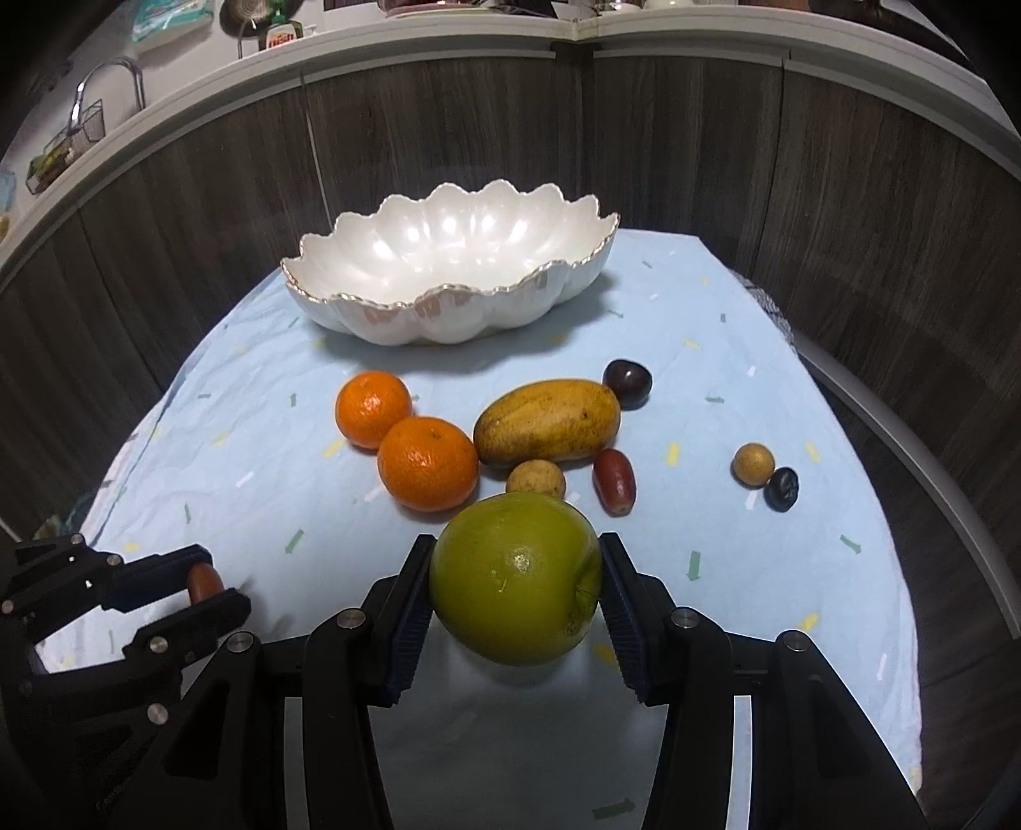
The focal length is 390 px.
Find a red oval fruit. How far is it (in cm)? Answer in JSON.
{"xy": [611, 468], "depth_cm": 17.9}
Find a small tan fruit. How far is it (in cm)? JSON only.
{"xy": [533, 477], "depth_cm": 17.1}
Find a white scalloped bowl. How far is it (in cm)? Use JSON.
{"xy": [452, 266], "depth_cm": 36.4}
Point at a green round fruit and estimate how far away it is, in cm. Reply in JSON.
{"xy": [515, 572], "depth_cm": 8.4}
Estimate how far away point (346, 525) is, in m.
0.18
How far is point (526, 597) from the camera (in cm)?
8.2
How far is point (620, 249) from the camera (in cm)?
39.1
